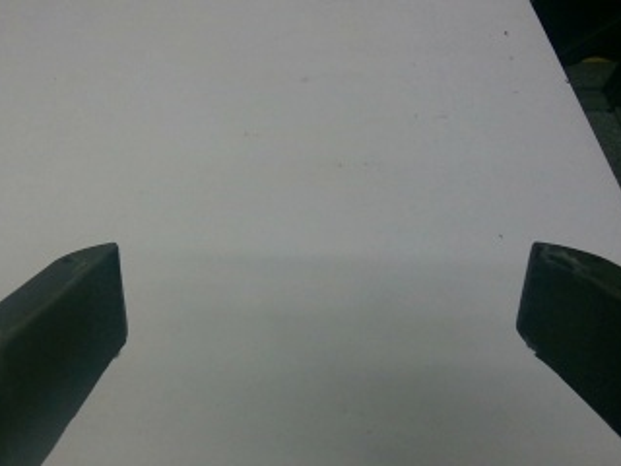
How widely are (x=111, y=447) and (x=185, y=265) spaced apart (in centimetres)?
7.2

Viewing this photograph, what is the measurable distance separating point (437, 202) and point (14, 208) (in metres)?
0.202

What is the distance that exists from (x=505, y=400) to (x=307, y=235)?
0.094 metres

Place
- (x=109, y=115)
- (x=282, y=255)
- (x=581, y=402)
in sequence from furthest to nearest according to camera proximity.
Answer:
(x=109, y=115) → (x=282, y=255) → (x=581, y=402)

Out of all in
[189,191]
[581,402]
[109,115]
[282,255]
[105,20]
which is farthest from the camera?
[105,20]

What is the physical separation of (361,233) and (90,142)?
0.507ft

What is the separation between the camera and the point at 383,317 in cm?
16.2

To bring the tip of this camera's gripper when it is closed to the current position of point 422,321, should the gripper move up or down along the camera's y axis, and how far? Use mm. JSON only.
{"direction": "down", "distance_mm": 27}

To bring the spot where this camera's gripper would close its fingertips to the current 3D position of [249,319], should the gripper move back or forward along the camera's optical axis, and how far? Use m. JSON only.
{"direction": "forward", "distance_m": 0.049}

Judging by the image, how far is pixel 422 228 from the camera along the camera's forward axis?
184mm

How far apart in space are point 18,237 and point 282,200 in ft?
0.408

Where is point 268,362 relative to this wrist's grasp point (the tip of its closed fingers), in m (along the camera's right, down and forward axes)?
(-0.016, 0.041, 0.040)

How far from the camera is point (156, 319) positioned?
16.2 cm

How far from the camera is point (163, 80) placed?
0.249 meters

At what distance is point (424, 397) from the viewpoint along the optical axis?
0.145m

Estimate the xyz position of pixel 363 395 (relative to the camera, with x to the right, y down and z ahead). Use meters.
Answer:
(0.018, 0.055, 0.146)

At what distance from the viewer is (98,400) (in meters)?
0.145

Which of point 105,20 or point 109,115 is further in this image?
point 105,20

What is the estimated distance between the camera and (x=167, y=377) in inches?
5.89

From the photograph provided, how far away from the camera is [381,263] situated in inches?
6.88

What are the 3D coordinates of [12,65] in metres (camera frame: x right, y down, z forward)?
(-0.201, -0.113, 0.268)

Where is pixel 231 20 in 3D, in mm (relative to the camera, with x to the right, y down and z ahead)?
(-54, -145, 284)

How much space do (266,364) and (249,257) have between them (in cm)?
4.6

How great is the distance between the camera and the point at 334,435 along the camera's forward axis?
0.455ft

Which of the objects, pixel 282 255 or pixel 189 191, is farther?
pixel 189 191

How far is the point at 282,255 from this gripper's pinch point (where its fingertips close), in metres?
0.066

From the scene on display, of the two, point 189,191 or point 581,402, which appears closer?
point 581,402
